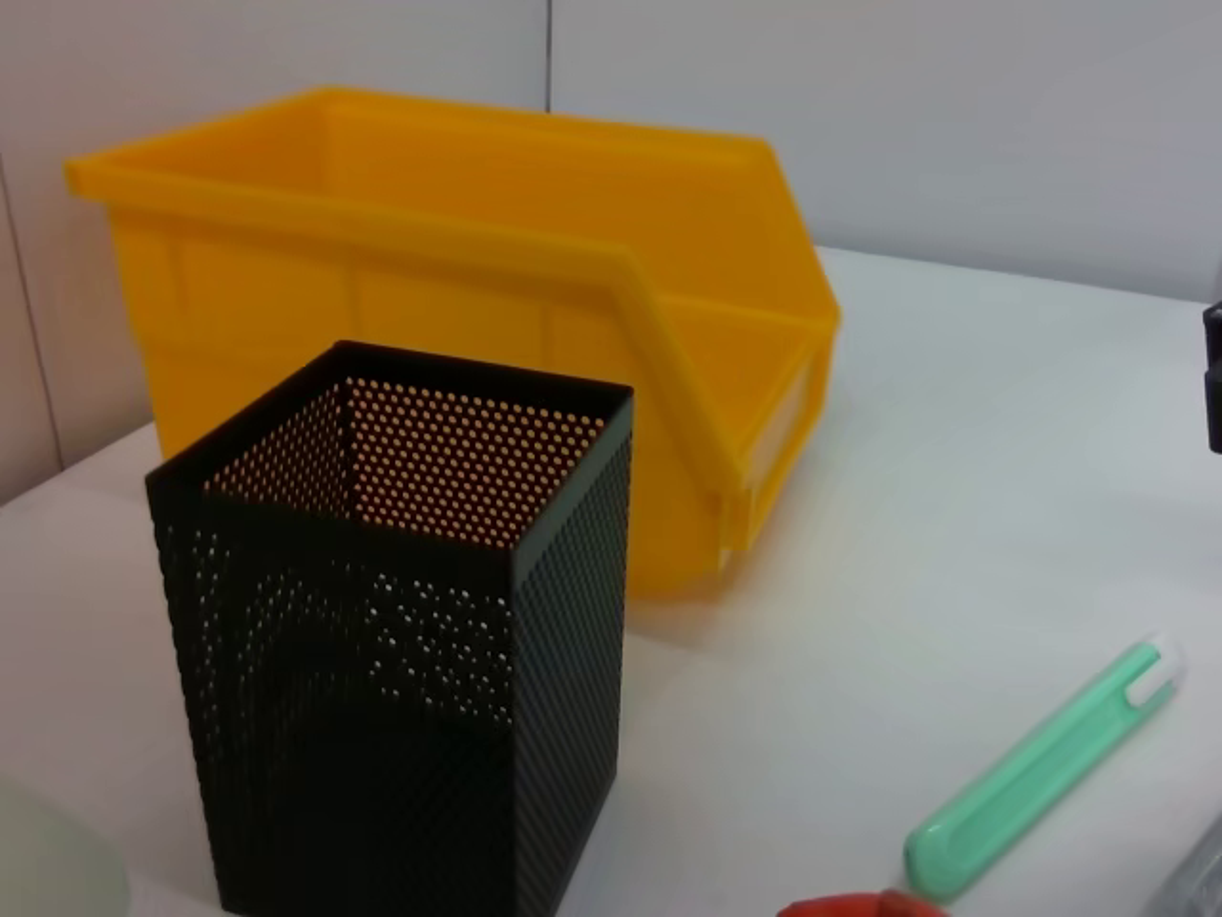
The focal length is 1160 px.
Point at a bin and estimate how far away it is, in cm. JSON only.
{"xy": [440, 276], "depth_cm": 31.8}
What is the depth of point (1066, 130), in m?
0.629
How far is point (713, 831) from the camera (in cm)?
28.1
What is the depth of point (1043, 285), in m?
0.634
